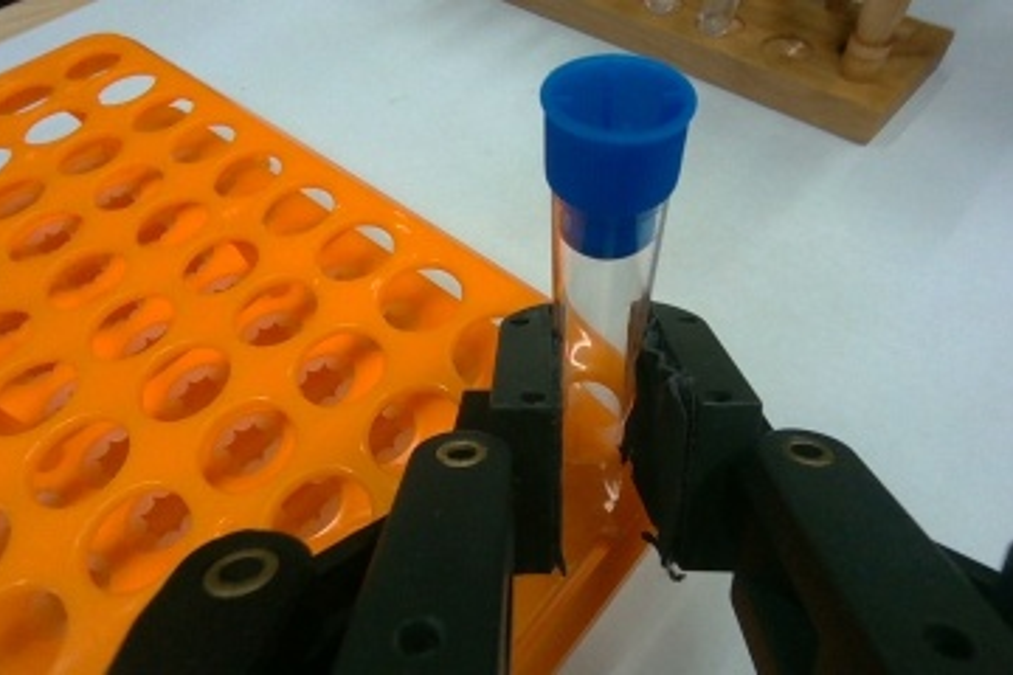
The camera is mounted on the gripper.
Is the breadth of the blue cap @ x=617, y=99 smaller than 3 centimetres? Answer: yep
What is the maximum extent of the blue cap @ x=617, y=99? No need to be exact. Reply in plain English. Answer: Along its longest axis, the blue cap @ x=617, y=99 measures 2 centimetres.
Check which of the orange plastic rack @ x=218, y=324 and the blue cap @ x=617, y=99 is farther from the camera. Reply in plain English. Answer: Given the orange plastic rack @ x=218, y=324 and the blue cap @ x=617, y=99, the farther one from the lens is the orange plastic rack.
